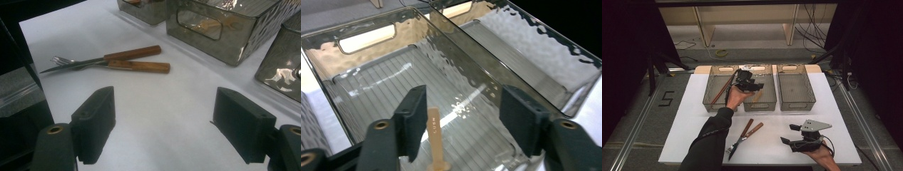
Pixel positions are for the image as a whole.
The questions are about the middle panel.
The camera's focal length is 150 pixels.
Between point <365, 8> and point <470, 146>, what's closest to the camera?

point <470, 146>

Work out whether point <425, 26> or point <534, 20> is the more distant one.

point <534, 20>

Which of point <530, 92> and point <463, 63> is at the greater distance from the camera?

point <463, 63>

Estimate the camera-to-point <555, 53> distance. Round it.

approx. 28 centimeters

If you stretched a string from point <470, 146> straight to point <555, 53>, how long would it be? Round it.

approx. 23 centimeters

